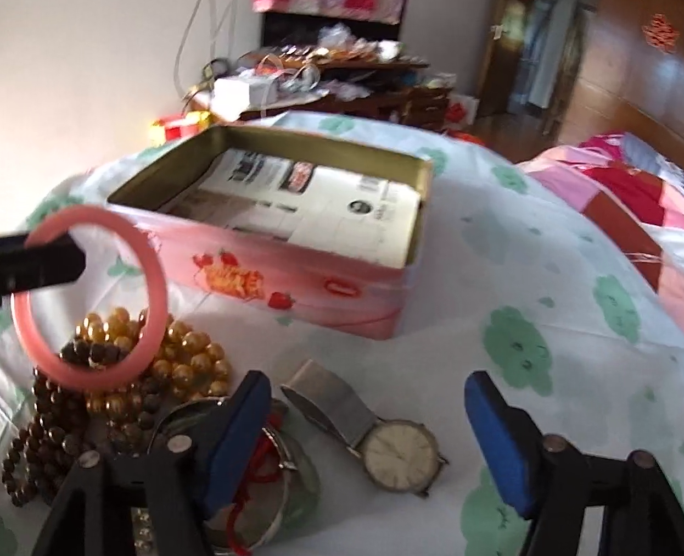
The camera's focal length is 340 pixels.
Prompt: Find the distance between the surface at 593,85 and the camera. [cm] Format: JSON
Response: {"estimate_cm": 184.4}

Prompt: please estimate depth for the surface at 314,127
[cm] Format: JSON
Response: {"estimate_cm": 36.4}

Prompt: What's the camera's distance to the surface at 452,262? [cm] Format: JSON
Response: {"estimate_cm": 22.5}

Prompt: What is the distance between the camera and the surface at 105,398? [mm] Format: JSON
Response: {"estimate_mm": 114}

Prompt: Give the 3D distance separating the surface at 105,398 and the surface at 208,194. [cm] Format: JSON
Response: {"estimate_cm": 18.8}

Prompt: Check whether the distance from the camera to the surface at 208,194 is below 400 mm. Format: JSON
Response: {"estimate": true}

